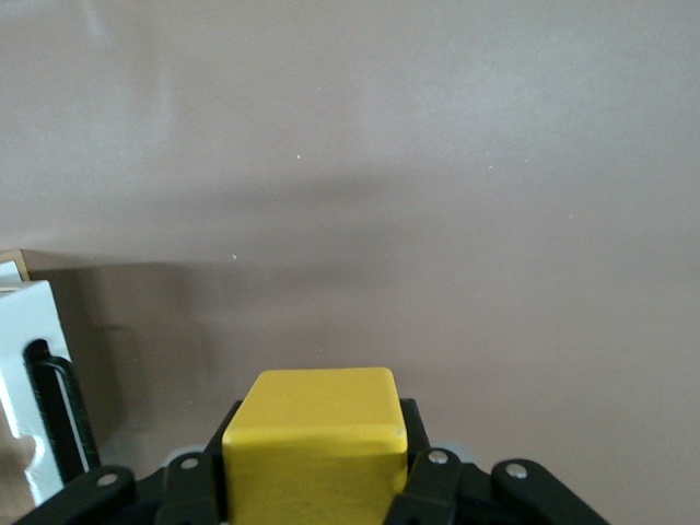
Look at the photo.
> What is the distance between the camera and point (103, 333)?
About 60.5 cm
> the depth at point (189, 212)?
About 53.1 cm
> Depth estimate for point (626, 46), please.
About 41.2 cm
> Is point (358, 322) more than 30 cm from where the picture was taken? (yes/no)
Yes
